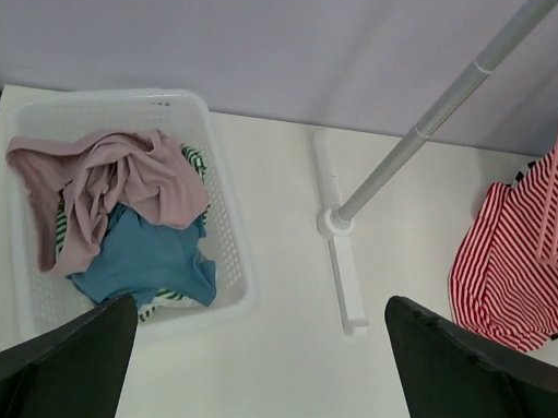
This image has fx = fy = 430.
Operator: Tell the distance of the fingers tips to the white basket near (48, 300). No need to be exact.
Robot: My estimate: 44 centimetres.
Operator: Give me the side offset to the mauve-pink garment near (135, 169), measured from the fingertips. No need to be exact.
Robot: Roughly 15 centimetres left.
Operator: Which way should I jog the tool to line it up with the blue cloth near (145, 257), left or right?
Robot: Looks like left.
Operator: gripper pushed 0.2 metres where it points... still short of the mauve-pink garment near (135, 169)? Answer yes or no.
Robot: Yes
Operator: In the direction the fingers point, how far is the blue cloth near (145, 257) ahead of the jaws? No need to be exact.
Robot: 24 centimetres forward.
